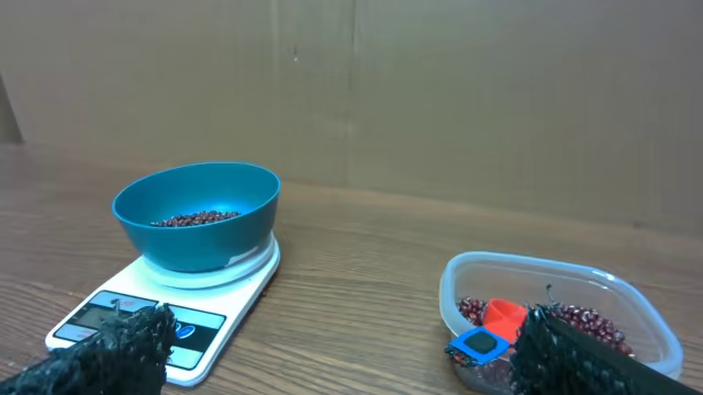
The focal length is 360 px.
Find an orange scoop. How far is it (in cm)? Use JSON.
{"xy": [506, 314], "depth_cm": 30.7}
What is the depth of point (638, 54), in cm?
47.0
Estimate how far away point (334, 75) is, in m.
0.59
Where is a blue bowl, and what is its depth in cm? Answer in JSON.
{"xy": [227, 185], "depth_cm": 45.9}
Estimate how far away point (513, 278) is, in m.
0.33
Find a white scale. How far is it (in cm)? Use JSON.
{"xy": [211, 297], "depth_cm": 34.4}
